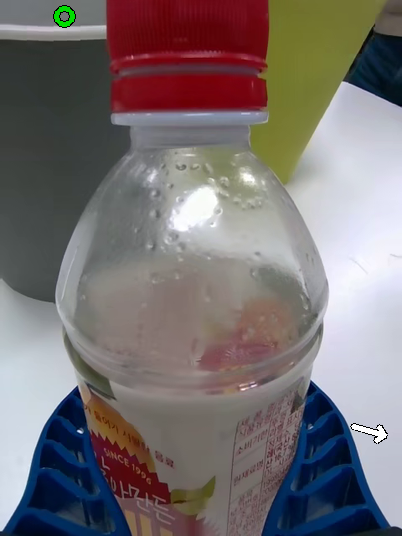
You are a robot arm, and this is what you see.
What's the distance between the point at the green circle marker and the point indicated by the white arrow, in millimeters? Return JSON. {"value_mm": 443}
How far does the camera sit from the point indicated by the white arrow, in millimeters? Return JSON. {"value_mm": 277}
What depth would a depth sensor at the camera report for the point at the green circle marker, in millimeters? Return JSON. {"value_mm": 271}
